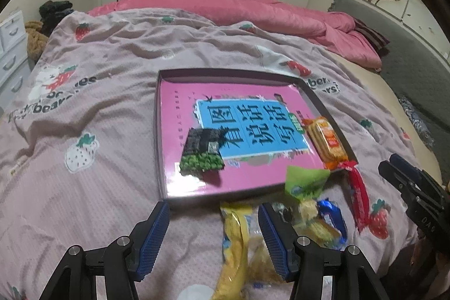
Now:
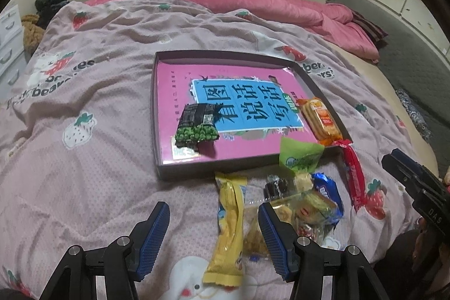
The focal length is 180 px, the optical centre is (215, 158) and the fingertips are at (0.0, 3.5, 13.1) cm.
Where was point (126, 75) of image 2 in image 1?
[128, 95]
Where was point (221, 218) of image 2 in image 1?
[226, 248]
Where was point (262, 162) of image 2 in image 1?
[267, 190]
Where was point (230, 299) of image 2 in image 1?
out of view
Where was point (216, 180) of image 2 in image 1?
[221, 210]
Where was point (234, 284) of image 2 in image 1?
out of view
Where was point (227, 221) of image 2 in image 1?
[232, 251]
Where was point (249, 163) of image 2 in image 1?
[254, 192]
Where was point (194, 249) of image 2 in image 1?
[199, 277]
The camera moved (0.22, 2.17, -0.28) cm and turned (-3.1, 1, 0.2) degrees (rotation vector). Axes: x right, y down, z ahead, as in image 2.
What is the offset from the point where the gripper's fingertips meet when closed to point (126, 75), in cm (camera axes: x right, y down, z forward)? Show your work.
Same point in image 1: (128, 95)
Lens distortion: too large to triangulate
Depth by eye ≈ 24.5 cm
Right of the camera ≈ -14.5 cm
Down from the camera ≈ -13.5 cm
Offset = (right, down, depth) − fingertips = (-14.5, -13.5, 24.5) − (0.0, 3.5, 13.1) = (-14.5, -17.0, 11.4) cm
Between the fingers? no
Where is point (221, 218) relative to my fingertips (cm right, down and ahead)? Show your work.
Same point in image 1: (226, 248)
Lens distortion: too large to triangulate
Depth by eye ≈ 17.0 cm
Right of the camera ≈ 0.6 cm
Down from the camera ≈ 5.9 cm
Offset = (right, down, depth) − fingertips = (0.6, 5.9, 17.0) − (0.0, 3.5, 13.1) = (0.6, 2.4, 3.9) cm
Between the fingers? no
